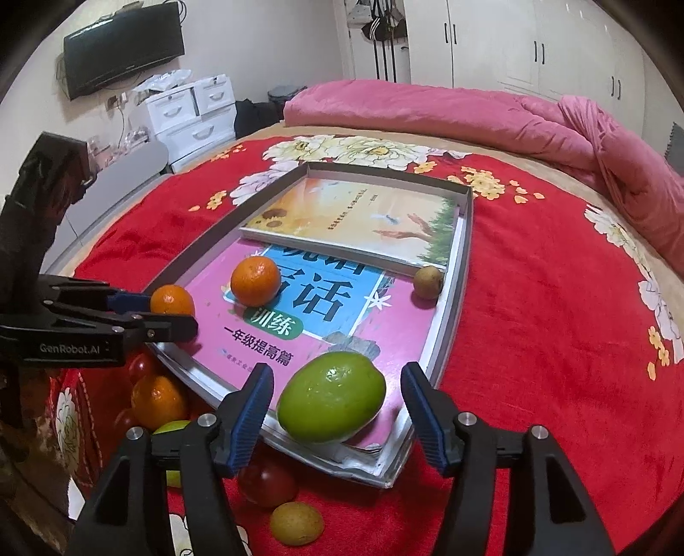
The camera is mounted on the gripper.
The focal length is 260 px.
(1) Toward the green fruit at column 333, row 396 in the image: is the orange at column 255, row 280 moved up or down?
Solution: down
(2) Seen from the camera, does the orange at column 255, row 280 have to move closer or farther to get over to the green fruit at column 333, row 396?
Solution: closer
(3) Is the measured width of the orange at column 255, row 280 below 22 millimeters? (yes/no)
Solution: No.
